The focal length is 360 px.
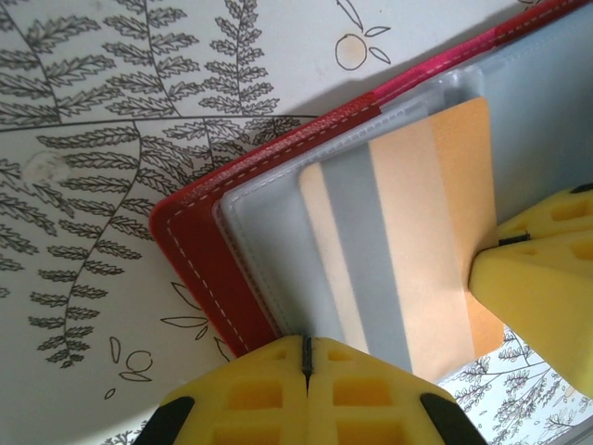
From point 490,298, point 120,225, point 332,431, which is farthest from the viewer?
point 490,298

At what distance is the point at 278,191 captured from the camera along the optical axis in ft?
0.252

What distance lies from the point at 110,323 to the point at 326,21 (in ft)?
0.267

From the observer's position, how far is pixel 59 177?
0.066m

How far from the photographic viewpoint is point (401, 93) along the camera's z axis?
0.087m

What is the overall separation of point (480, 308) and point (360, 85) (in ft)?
0.261

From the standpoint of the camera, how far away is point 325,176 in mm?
80

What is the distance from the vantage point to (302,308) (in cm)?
8.8

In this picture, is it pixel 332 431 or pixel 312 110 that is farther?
pixel 312 110

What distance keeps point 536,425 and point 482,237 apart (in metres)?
0.159

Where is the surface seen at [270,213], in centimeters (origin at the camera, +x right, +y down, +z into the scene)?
(-0.6, -0.2, 7.7)

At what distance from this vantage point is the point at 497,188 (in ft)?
0.354

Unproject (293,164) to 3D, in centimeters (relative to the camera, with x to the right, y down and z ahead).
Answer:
(-0.1, -1.3, 7.8)

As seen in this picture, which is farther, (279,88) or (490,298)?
(490,298)

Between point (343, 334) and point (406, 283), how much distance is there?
22 millimetres

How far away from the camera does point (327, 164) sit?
0.260 feet

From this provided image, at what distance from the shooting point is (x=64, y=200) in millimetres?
68

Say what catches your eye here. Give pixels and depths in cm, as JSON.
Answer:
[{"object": "orange credit card", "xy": [408, 250], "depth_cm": 9.5}]
